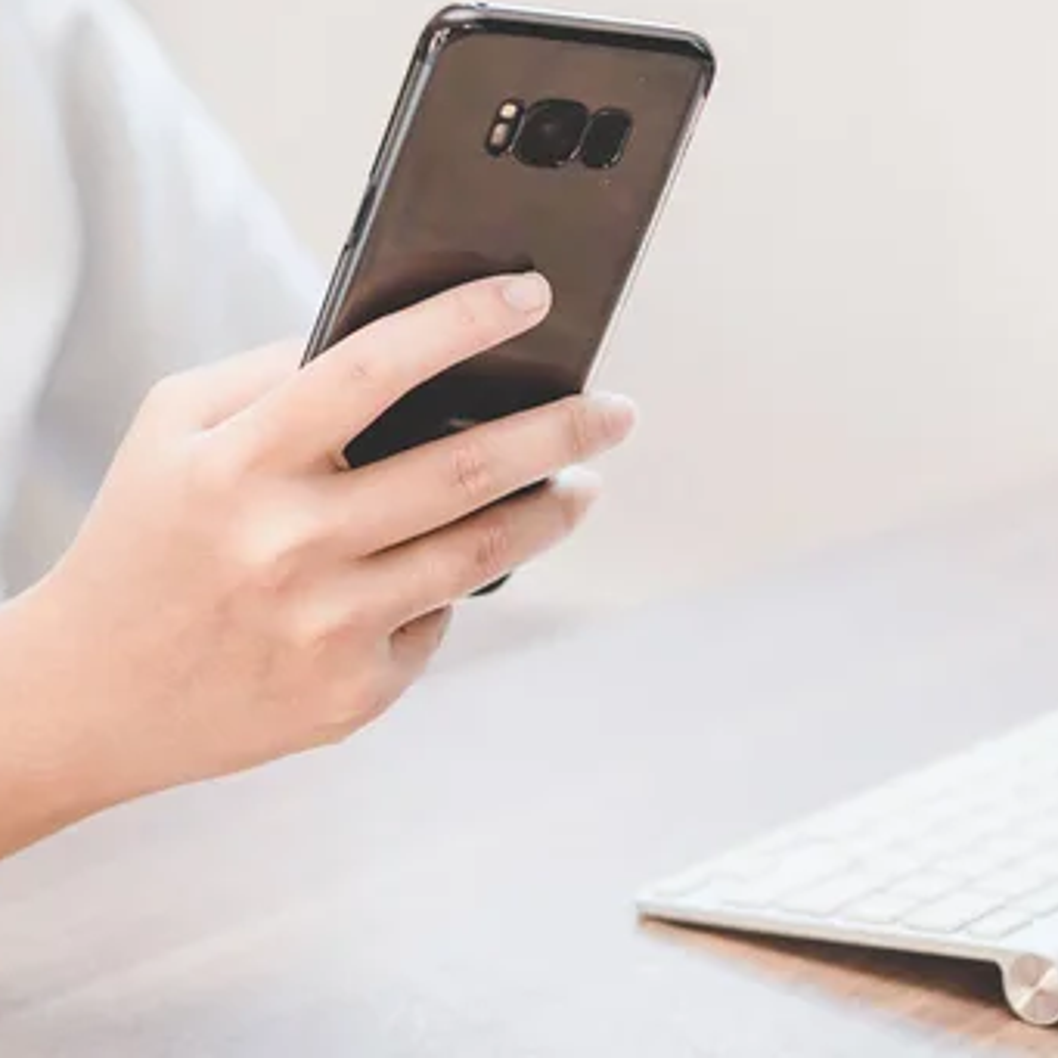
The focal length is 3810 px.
Q1. How far does the camera sit from the dual camera module?
A1. 96.4 cm.

Q2. Find the depth of the black smartphone.
A2. 96.5 cm.

Q3. what is distance of the white keyboard to the camera
A3. 106.6 cm.

Q4. Along the viewing direction, how far away is point (414,240)?
A4. 95.3 cm.

Q5. what depth is point (1053,860) at
A5. 105.2 cm.

